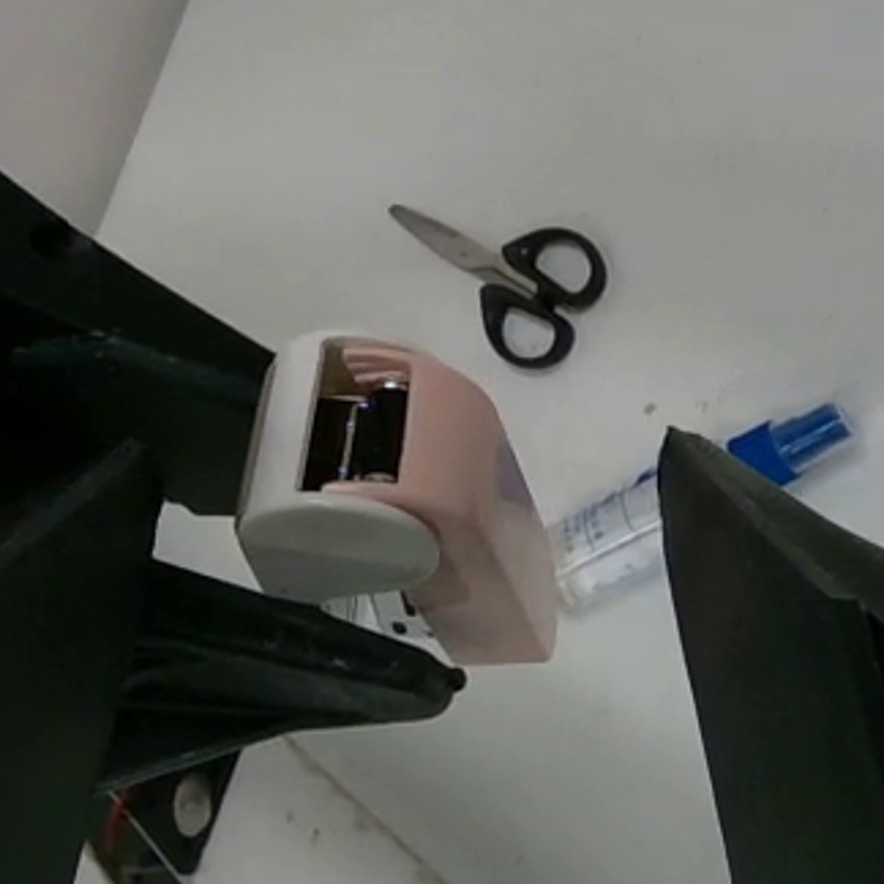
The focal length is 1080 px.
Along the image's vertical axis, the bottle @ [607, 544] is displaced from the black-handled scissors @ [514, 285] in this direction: down.
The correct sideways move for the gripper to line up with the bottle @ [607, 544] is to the right.
